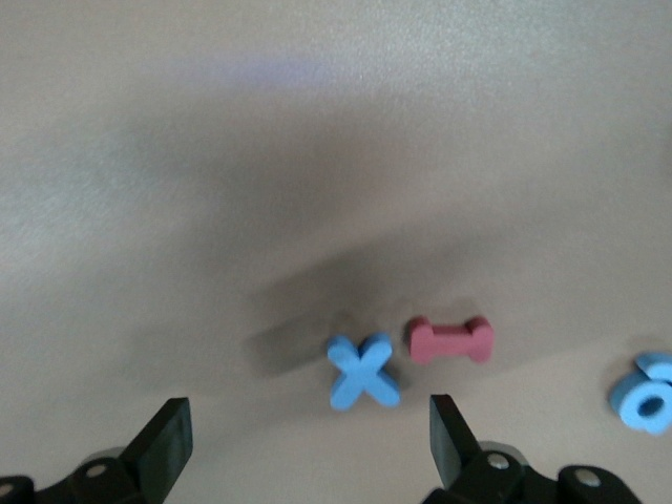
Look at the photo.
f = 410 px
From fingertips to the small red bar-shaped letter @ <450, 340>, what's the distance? Around 6.1 centimeters to the small red bar-shaped letter @ <450, 340>.
